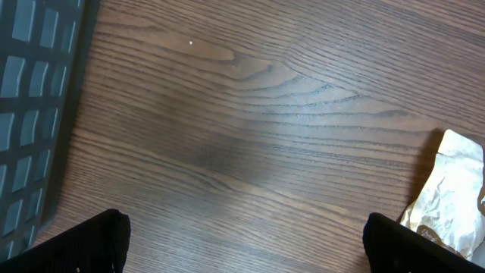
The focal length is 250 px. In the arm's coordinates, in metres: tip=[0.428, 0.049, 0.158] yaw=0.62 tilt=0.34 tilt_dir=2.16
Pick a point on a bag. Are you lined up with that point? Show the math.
Bag: pixel (451, 189)
Going straight down, the gripper lands at: (241, 150)
Gap right in the image ≈ 0.212 m
Gap up in the image ≈ -0.032 m
Image right, in the arm's axes = (cos(yaw), sin(yaw)) = (cos(0.62), sin(0.62)) = (0.814, 0.581)
Image up, in the arm's axes = (-sin(yaw), cos(yaw)) = (-0.581, 0.814)
Move = gap right · image right + gap up · image up = 0.212 · (0.814, 0.581) + (-0.032) · (-0.581, 0.814) = (0.191, 0.097) m
Target = tip + move = (0.428, 0.049) + (0.191, 0.097) = (0.619, 0.146) m
Distance to move = √(0.191² + 0.097²) = 0.214 m
Lined up (within 0.02 m)? 0.214 ≥ 0.02, so no
